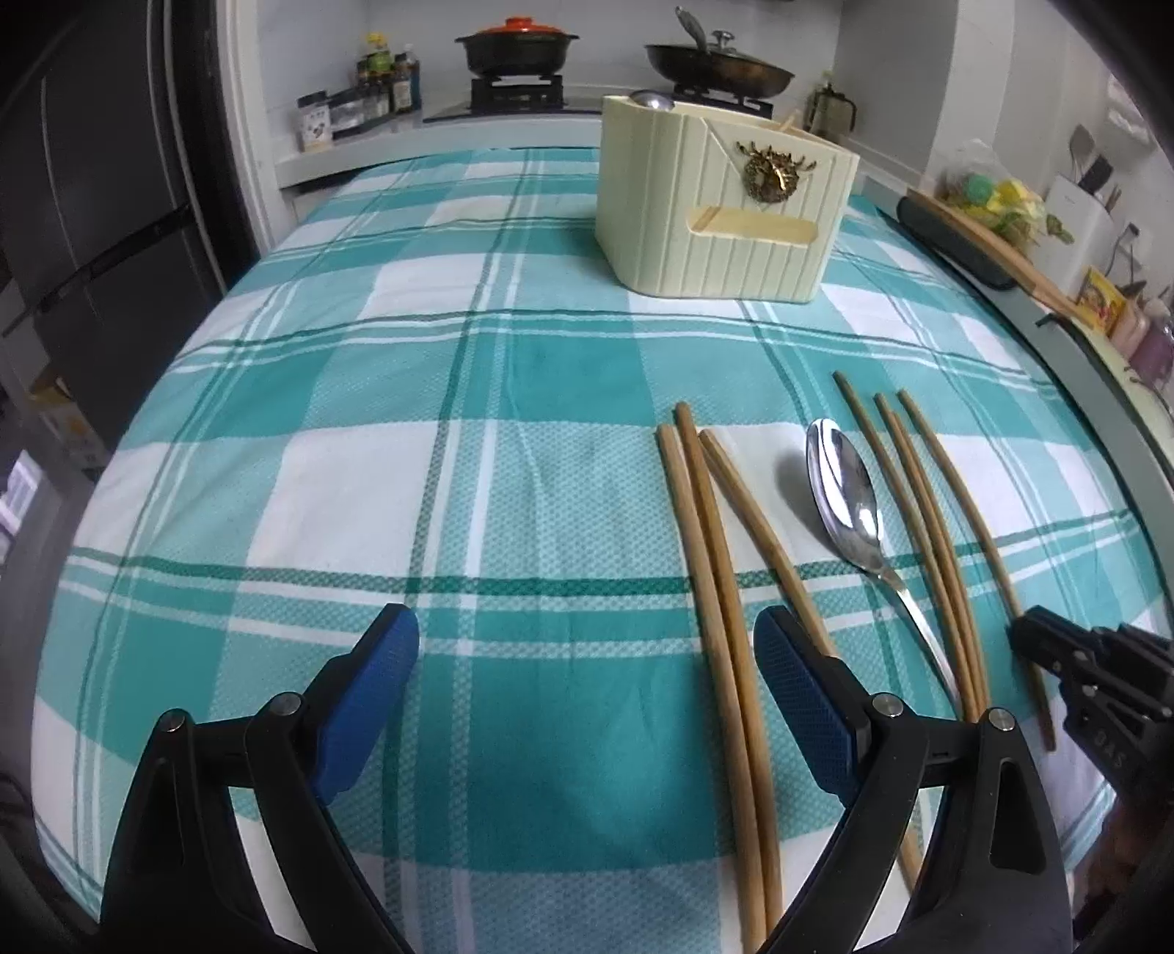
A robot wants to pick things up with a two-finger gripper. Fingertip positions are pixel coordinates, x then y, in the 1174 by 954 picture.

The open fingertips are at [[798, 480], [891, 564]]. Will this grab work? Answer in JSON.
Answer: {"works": false, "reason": "finger_hits_object"}

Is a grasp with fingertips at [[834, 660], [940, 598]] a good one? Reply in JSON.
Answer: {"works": false, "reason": "misses"}

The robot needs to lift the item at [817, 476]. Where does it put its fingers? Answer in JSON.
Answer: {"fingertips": [[797, 538], [885, 507]]}

